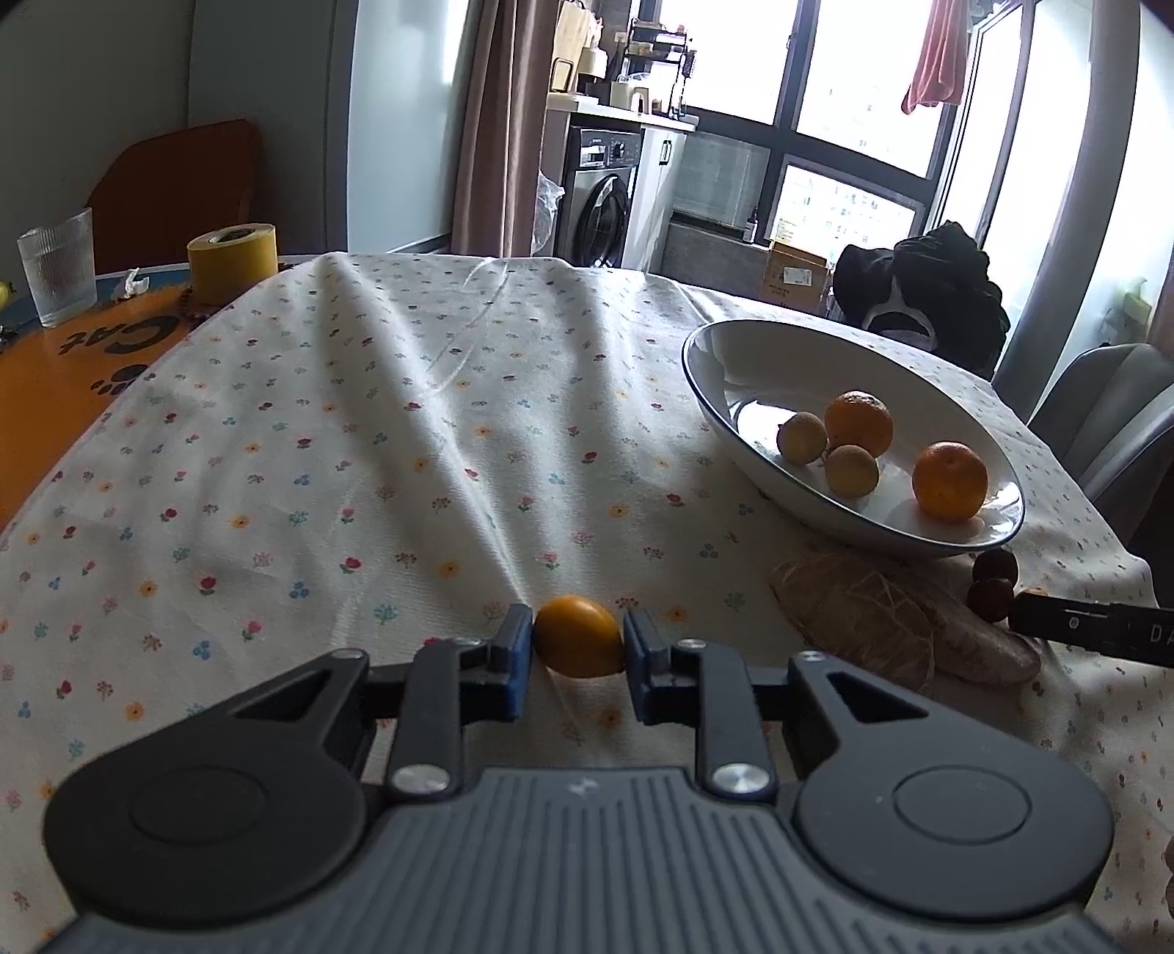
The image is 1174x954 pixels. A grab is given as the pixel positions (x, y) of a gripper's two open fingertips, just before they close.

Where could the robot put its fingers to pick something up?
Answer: [[808, 476], [884, 488]]

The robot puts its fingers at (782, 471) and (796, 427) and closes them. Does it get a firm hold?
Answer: Yes

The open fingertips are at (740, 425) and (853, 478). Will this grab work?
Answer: No

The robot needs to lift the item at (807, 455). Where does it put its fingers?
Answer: [[773, 416], [808, 489]]

